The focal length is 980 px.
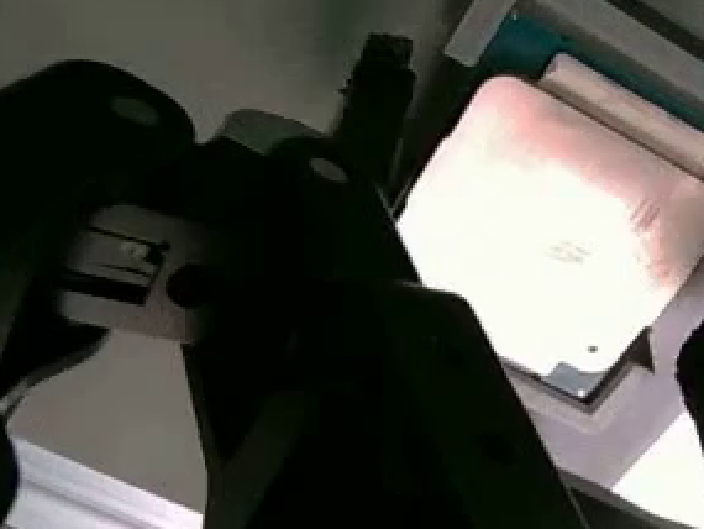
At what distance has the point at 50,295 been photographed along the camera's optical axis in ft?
0.324

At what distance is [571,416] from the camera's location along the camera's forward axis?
0.165m

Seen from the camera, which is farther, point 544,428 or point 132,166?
point 544,428

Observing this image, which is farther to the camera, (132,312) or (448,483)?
(132,312)

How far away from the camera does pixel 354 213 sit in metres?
0.107

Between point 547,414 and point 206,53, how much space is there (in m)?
0.081

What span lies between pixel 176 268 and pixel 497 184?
0.179ft

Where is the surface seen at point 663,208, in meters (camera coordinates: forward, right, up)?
(0.139, 0.045, 0.008)

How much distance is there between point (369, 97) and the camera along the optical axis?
5.18 inches

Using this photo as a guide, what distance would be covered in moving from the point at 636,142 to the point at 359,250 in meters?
0.056

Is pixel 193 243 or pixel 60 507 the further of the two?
pixel 60 507

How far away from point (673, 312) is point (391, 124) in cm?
6.7

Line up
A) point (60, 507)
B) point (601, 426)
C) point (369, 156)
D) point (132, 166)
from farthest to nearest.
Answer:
point (60, 507)
point (601, 426)
point (369, 156)
point (132, 166)

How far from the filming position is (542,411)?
16.5 cm

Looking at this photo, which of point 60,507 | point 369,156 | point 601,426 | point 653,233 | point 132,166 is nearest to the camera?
point 132,166

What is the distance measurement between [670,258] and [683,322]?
26 mm

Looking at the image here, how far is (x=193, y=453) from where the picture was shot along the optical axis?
0.661 feet

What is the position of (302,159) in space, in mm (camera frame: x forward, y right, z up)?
(114, -5, 12)

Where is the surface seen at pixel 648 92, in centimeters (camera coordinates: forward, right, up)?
(13.5, 4.2, 2.4)

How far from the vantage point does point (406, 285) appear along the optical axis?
9.5cm

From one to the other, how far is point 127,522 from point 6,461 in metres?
0.166

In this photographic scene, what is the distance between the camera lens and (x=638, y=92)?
13.5 cm

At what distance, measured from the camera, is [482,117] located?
5.37 inches
